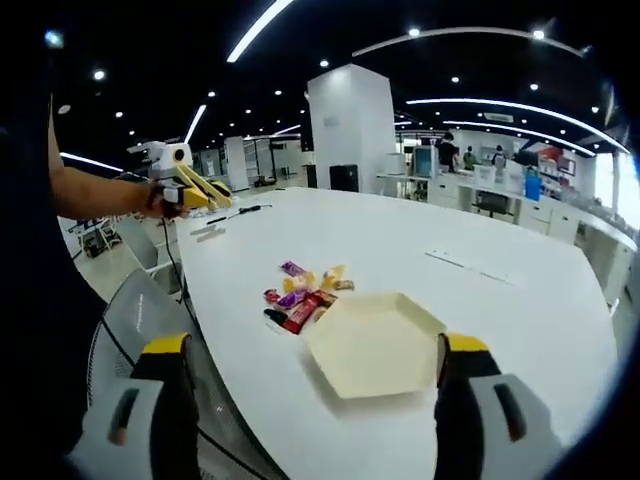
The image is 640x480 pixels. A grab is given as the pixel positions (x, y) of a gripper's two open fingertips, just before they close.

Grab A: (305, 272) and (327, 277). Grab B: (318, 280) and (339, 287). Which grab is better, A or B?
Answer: B

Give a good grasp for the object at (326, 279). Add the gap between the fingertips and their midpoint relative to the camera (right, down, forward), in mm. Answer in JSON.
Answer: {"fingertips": [[321, 276], [345, 282]], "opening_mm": 60, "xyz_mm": [37, 77, 463]}

